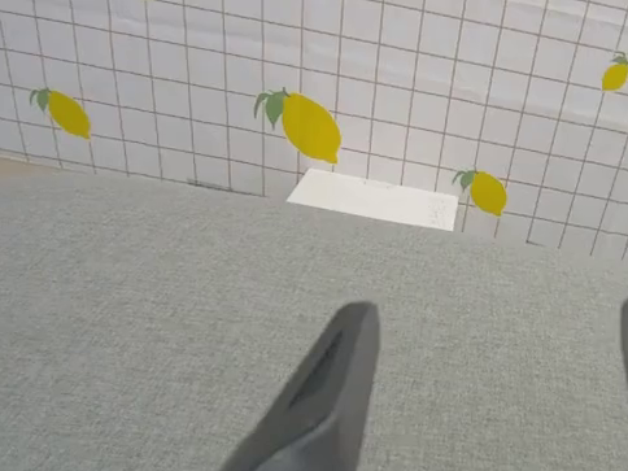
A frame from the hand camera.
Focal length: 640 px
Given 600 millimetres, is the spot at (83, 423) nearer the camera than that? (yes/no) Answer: Yes.
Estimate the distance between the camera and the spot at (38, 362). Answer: I'd say 282 millimetres.
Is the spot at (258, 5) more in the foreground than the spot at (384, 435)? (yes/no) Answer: No.
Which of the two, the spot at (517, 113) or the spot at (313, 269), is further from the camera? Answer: The spot at (517, 113), it's more distant.
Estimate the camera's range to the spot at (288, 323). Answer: 298 millimetres from the camera.
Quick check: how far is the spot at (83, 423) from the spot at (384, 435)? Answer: Roughly 109 millimetres.
